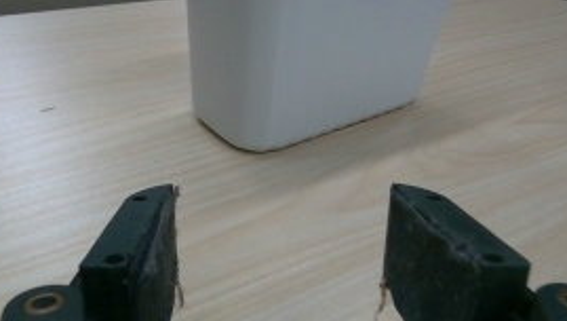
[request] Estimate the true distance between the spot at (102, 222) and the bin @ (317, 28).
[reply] 12.6cm
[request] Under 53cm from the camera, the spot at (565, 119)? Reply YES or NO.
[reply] YES
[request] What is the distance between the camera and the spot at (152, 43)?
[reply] 35.8cm
